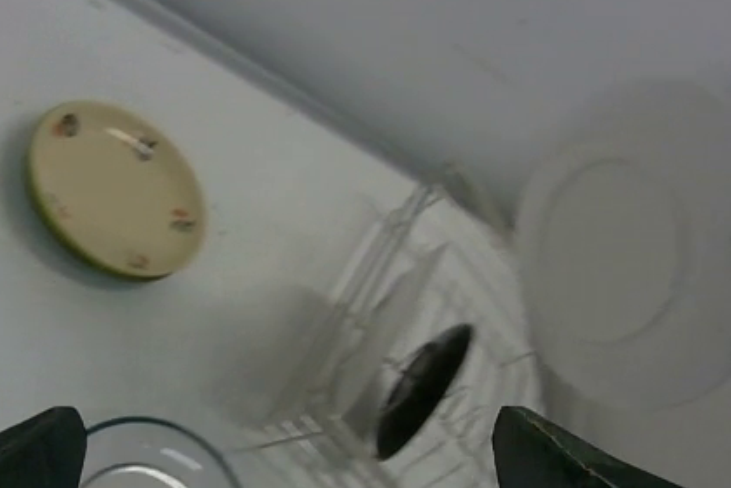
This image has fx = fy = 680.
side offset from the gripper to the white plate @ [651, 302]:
Right 17.6 cm.
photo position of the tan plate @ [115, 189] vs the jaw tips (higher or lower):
Higher.
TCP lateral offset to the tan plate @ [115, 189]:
Left 14.6 cm.
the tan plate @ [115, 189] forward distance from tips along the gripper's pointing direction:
34.7 cm.
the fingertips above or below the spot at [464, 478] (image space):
Above.
